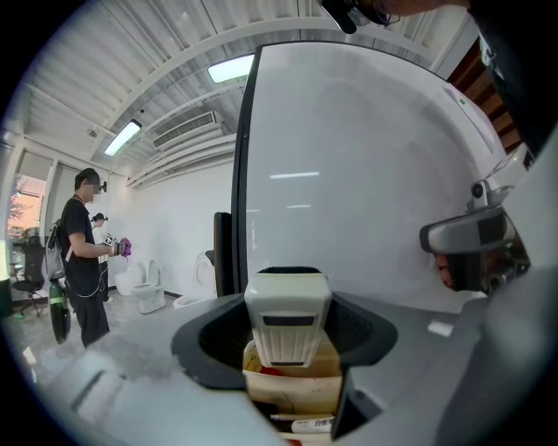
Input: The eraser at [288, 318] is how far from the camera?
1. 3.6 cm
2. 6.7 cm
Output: 2
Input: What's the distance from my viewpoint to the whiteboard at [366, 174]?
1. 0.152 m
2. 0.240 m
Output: 1
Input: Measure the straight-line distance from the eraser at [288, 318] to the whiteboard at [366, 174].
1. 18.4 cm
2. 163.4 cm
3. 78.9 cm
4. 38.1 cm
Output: 1
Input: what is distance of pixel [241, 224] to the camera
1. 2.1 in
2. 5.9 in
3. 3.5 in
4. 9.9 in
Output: 2
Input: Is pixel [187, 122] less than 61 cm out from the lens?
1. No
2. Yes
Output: 1
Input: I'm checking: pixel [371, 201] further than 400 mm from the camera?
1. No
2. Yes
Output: 1
